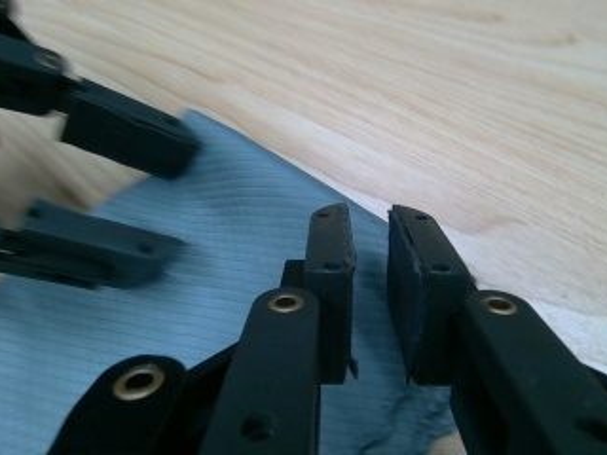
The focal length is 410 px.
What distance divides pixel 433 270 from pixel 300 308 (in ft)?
0.081

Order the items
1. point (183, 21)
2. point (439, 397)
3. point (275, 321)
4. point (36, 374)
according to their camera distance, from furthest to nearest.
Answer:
point (183, 21) → point (36, 374) → point (439, 397) → point (275, 321)

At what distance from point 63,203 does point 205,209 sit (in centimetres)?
6.0

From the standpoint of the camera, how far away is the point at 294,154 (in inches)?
6.19

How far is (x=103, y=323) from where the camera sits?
0.434ft

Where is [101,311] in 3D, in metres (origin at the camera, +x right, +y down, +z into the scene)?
(-0.063, 0.026, 0.134)

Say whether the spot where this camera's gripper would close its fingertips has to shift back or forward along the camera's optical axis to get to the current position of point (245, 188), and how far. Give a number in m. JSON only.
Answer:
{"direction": "forward", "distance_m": 0.033}

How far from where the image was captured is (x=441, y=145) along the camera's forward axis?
148 millimetres

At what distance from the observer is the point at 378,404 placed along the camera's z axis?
4.15 inches

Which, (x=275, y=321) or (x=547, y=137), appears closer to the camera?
(x=275, y=321)

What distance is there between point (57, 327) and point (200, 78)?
11.7cm

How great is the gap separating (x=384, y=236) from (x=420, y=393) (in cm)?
4.1

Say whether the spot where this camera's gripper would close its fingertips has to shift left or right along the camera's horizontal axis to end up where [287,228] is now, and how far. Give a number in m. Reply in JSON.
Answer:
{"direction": "left", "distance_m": 0.022}

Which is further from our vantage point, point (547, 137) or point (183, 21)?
point (183, 21)

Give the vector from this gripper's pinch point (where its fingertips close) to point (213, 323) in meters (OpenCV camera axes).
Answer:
(-0.041, 0.019, 0.001)

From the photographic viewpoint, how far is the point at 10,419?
0.123m

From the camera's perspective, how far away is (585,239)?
120 millimetres

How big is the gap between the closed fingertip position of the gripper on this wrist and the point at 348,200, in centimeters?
3.1

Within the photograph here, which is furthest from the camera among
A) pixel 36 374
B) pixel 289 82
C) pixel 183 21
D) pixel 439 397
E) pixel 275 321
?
pixel 183 21

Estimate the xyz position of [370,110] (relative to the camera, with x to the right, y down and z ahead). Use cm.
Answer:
(2.7, -4.6, 16.2)

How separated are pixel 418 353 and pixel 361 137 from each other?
10.0cm

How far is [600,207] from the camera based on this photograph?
0.124 metres

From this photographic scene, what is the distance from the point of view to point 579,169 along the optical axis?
0.133m

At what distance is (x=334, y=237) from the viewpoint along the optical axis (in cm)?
8.2

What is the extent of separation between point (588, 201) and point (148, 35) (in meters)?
0.212

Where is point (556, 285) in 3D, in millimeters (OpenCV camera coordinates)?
(74, 17, 115)

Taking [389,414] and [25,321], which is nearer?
[389,414]
